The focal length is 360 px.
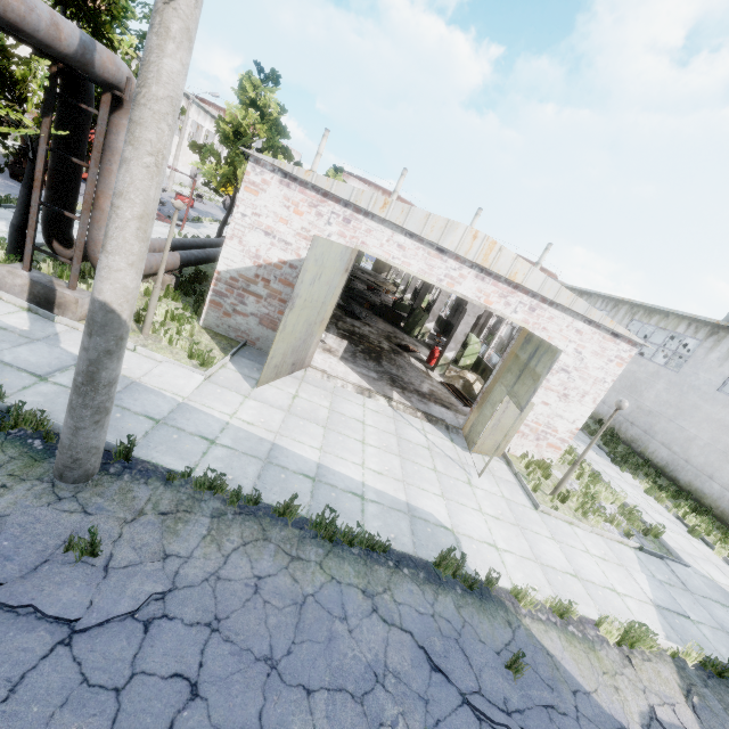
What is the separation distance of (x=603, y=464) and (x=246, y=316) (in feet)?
52.9

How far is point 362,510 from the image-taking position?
22.1ft

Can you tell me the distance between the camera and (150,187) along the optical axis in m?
3.72

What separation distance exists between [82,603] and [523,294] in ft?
36.9

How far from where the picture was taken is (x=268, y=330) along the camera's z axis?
36.5ft

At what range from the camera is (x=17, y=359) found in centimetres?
639

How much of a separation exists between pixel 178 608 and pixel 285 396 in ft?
18.4

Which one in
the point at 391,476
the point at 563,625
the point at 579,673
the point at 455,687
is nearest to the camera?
the point at 455,687

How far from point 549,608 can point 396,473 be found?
3672 millimetres

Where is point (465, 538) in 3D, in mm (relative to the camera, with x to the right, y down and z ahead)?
(2018, 3477, 7297)

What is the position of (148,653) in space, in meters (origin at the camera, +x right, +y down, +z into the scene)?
(-2.12, 2.83, 3.57)

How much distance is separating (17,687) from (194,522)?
2.16 meters

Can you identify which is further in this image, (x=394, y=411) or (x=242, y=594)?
(x=394, y=411)

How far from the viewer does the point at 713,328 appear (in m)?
19.4

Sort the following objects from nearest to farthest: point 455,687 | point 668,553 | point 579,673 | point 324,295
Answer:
point 455,687
point 579,673
point 324,295
point 668,553

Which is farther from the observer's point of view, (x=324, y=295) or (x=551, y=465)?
(x=551, y=465)

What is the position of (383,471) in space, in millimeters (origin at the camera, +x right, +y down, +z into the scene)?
(423, 2397, 8203)

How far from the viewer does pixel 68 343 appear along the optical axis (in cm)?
748

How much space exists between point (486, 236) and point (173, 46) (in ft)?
27.5

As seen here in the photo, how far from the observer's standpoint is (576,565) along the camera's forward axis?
320 inches

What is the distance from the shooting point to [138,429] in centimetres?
615

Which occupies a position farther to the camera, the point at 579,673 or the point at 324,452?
the point at 324,452

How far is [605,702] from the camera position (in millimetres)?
5281
